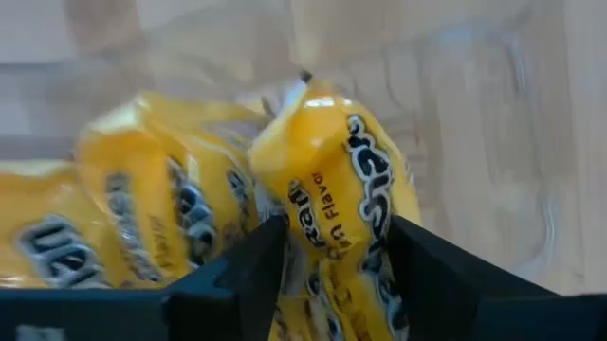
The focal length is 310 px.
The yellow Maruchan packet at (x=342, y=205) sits 1.9 cm from the gripper's fingertips.
